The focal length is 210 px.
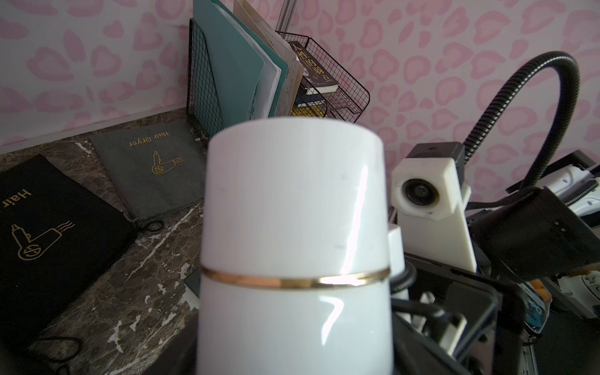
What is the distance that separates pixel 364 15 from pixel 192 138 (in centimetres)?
64.0

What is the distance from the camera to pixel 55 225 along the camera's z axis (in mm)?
361

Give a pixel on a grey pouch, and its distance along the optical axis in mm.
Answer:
[153,169], 490 mm

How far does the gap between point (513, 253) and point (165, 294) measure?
0.48 meters

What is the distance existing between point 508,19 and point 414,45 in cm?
19.8

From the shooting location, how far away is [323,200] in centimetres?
6.2

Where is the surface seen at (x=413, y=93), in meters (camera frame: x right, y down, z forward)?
(0.386, -0.280, 0.669)

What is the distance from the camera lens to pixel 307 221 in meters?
0.06

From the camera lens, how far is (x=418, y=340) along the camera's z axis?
0.07 metres

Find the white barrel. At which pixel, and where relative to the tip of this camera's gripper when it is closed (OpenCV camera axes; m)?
(292, 227), offset (0.000, -0.040, -0.035)

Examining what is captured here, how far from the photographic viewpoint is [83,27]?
1.304 ft

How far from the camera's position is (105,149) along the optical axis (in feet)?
1.53

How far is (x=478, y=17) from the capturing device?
1.738 feet

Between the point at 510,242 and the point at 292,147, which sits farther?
the point at 510,242

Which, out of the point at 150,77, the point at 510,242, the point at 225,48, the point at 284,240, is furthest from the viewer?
the point at 150,77

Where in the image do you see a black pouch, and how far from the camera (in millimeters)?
(48, 233), 353 millimeters

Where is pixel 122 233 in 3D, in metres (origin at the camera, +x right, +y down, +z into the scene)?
(-0.314, 0.081, 0.386)

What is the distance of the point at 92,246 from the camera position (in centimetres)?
36.6

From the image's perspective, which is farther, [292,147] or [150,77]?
[150,77]

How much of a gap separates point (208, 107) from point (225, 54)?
5.98 inches
